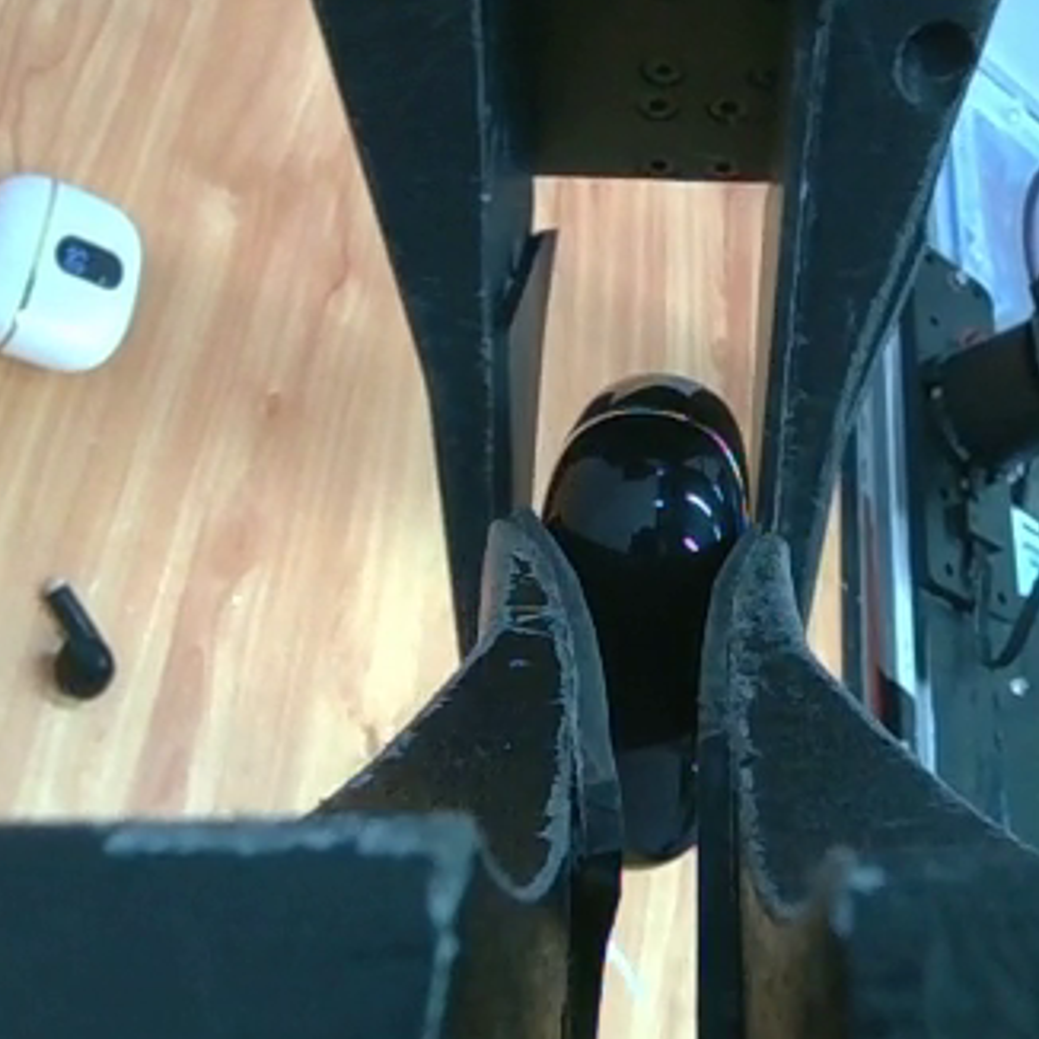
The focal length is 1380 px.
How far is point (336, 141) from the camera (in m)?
0.485
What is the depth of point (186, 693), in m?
0.373
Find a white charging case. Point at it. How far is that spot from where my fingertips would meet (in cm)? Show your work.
Where the fingertips would meet: at (661, 551), depth ≈ 14.9 cm
White charging case: at (55, 247), depth ≈ 37.0 cm
Ahead = object depth - fingertip depth = 37.0 - 14.9 = 22.1 cm
Right of the fingertips ≈ -16.5 cm
Down from the fingertips ≈ -5.6 cm
Straight-line distance = sqrt(ahead^2 + right^2 + down^2) = sqrt(22.1^2 + (-16.5)^2 + (-5.6)^2) = 28.1 cm
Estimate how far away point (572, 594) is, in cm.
12.2
